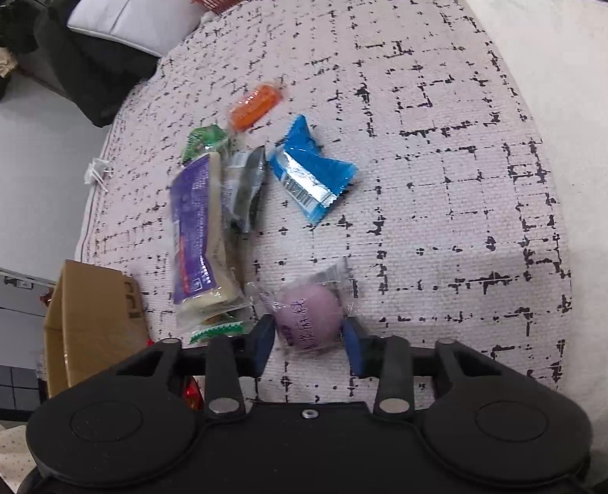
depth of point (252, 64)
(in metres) 0.276 metres.
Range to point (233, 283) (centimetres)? 15.9 centimetres.
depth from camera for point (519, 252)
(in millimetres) 124 millimetres.
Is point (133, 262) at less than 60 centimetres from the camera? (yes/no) Yes.
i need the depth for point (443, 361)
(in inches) 2.9 inches.
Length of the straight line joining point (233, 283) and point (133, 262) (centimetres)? 22.6 centimetres.
